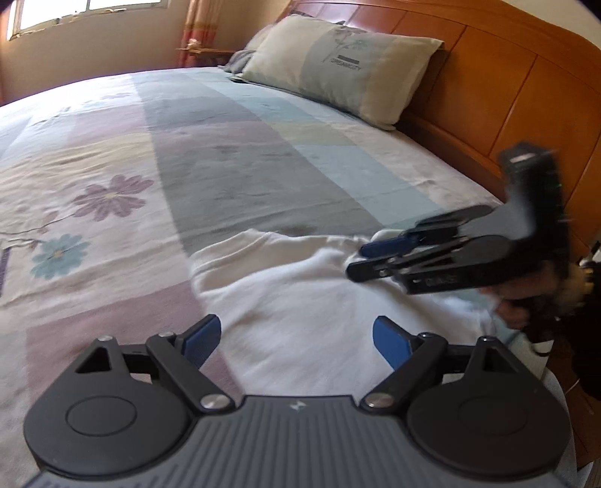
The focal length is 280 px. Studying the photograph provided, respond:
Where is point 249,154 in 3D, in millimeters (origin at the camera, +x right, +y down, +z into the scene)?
(-76, -154, 421)

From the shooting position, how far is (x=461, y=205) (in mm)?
471

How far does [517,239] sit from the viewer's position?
0.142 meters

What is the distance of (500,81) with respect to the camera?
1.682ft

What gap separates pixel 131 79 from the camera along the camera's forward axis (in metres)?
0.846

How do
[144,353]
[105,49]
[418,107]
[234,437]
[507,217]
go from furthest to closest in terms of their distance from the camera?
[105,49]
[418,107]
[507,217]
[144,353]
[234,437]

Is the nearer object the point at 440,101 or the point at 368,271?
the point at 368,271

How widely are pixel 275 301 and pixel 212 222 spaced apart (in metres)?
0.133

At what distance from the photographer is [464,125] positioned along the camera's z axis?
64.0 cm

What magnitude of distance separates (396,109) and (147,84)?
2.782ft

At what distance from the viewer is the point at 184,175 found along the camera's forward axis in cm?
34.2

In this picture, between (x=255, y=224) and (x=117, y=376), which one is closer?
(x=117, y=376)

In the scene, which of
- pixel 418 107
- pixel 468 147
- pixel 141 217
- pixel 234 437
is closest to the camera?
pixel 234 437

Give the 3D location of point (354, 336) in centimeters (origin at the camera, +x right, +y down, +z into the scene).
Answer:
(4.2, 6.3, 19.5)

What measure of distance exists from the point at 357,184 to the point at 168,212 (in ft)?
0.933

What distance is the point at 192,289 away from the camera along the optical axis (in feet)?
0.721

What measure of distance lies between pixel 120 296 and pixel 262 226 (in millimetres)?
162

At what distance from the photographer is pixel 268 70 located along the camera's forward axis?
0.852 meters

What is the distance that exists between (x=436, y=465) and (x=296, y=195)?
1.125ft

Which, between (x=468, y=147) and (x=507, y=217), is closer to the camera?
(x=507, y=217)

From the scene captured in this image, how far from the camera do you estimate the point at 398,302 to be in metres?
0.217

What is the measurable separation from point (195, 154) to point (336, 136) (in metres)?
0.328

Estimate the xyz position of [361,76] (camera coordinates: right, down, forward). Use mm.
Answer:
(184, -504, 676)
